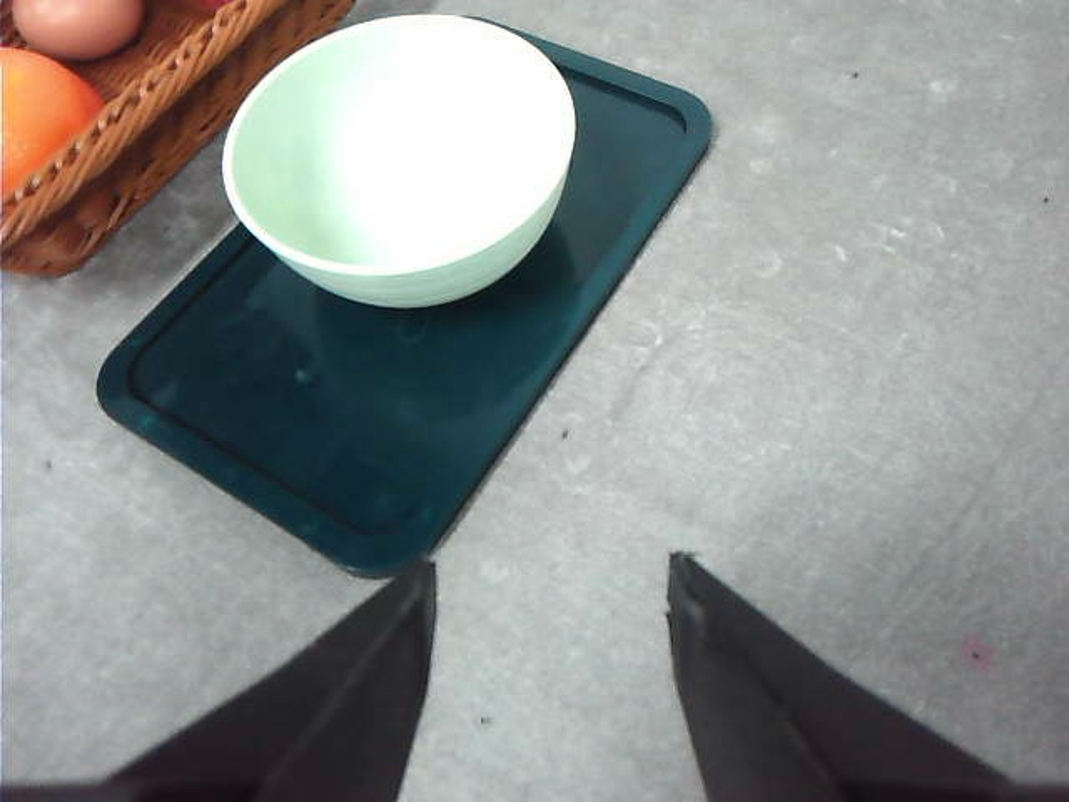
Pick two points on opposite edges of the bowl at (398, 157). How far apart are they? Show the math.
Actual size ≈ 12.9 cm
Edges: (234, 121), (561, 191)
Size in pixels = √((561 - 234)² + (191 - 121)²) = 334 px
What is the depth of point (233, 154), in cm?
28.5
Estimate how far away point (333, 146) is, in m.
0.325
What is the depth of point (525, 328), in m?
0.316
